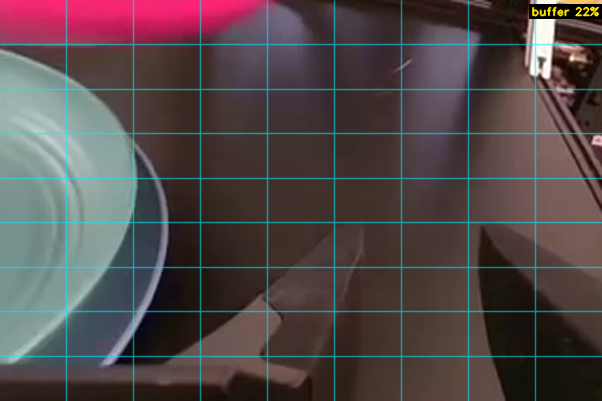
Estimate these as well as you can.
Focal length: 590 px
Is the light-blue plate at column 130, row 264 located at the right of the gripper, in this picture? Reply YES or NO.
NO.
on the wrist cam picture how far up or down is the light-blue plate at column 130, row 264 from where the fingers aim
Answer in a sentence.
Go 7.3 cm down.
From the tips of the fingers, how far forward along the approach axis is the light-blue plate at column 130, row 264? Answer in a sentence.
That'd be 11.2 cm.
